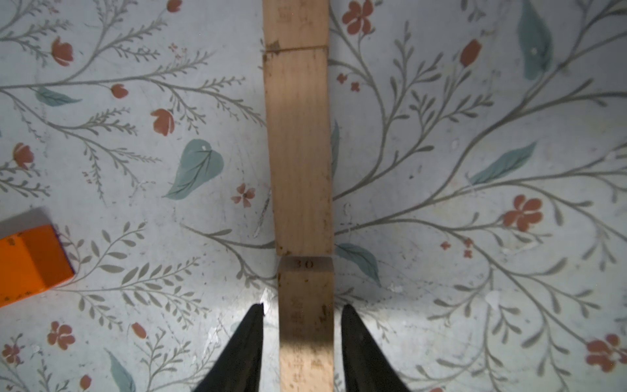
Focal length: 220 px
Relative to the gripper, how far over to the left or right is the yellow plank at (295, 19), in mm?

The left/right displacement of the yellow plank at (295, 19) relative to the tool tip is 4 millimetres to the left.

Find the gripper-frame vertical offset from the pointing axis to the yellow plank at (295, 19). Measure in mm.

In the tool frame, the up-or-down offset from the tool line to the yellow plank at (295, 19) is 104 millimetres up.

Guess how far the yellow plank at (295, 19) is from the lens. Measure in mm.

The distance from the camera to the yellow plank at (295, 19) is 79 millimetres.

